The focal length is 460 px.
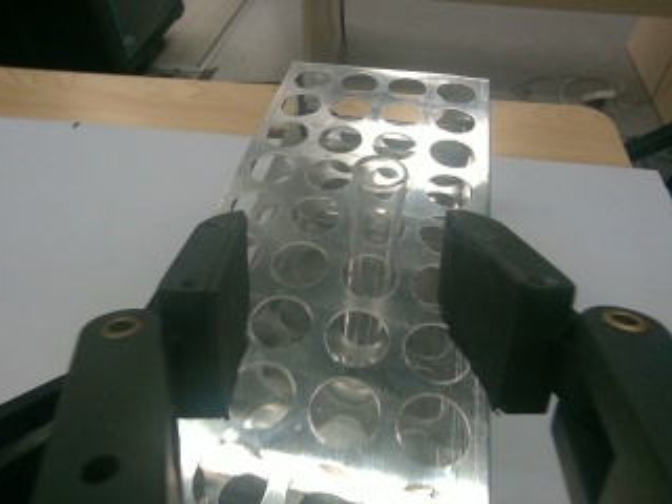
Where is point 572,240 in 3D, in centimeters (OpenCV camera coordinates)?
(13.3, -0.6, 26.4)

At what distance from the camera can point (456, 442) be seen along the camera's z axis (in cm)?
11.8

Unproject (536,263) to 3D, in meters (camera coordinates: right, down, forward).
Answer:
(0.036, 0.002, 0.084)

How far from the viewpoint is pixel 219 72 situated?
5.455 ft

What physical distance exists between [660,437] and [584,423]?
0.02 meters

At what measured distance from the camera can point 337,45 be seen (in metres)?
1.63

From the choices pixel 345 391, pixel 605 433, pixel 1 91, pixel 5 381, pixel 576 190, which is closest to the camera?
pixel 605 433

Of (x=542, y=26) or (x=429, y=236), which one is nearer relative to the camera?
(x=429, y=236)

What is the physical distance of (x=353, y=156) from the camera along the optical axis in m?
0.19

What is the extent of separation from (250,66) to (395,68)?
0.54m

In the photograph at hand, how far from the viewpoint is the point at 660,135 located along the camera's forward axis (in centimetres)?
114.5

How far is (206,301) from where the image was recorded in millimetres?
67

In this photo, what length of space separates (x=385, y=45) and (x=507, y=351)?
1907 mm

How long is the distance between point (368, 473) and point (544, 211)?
0.22 metres

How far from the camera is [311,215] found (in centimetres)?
17.2

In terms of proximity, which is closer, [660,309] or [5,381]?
[5,381]

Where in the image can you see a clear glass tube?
(374,225)

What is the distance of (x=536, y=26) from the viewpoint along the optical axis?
75.38 inches
